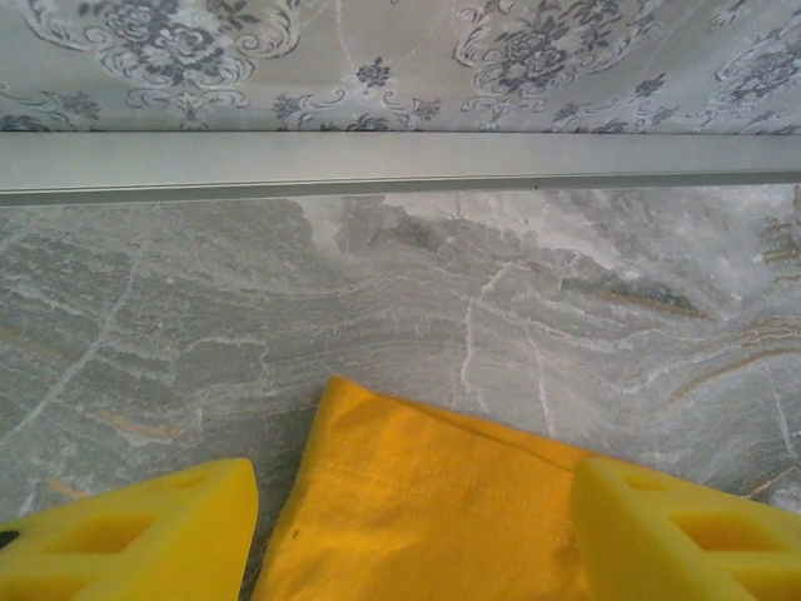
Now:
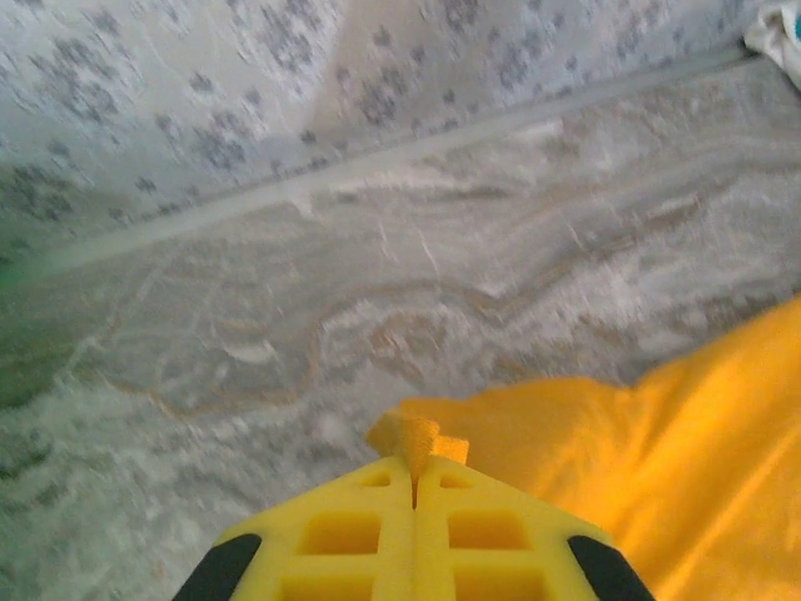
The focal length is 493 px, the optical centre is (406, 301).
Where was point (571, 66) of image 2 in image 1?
out of view
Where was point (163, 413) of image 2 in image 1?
out of view
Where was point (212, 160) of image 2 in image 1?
[139, 60]
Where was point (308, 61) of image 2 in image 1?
out of view
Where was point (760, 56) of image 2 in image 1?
out of view
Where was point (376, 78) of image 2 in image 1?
[572, 1]
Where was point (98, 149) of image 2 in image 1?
out of view
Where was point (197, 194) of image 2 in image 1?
[92, 119]
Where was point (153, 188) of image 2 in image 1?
out of view
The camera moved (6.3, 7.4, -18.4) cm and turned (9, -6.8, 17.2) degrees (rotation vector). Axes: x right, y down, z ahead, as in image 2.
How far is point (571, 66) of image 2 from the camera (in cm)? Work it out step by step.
Same point in image 1: out of view, so can't triangulate
Depth ≈ 41.4 cm
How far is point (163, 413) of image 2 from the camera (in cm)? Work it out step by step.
Same point in image 1: out of view, so can't triangulate
Depth ≈ 28.0 cm
